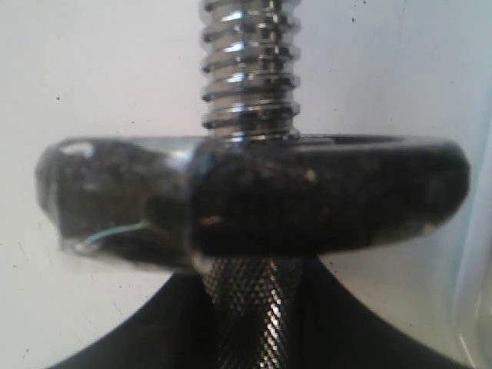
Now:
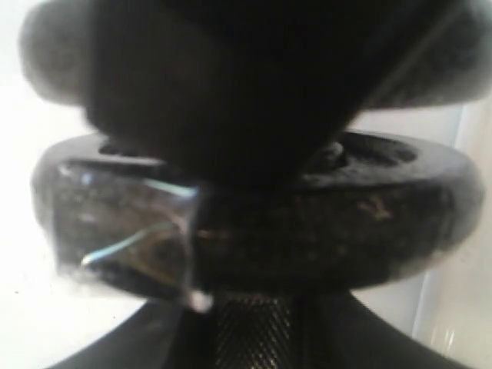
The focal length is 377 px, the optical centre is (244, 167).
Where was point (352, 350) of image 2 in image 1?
on the gripper
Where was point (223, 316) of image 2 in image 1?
moved
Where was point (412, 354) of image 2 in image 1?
on the gripper
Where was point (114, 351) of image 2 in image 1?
on the gripper
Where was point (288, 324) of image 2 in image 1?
moved
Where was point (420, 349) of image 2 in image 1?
on the gripper
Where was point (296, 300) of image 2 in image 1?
on the gripper
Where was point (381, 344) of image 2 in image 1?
on the gripper
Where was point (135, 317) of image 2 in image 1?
on the gripper
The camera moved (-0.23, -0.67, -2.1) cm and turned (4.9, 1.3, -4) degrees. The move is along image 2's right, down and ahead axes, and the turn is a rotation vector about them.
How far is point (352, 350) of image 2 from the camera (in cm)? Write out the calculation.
Same point in image 1: it moves with the camera, so can't triangulate
Depth: about 6.3 cm
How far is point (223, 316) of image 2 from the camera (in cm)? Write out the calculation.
Same point in image 1: it moved, so can't triangulate
Depth: about 8.1 cm
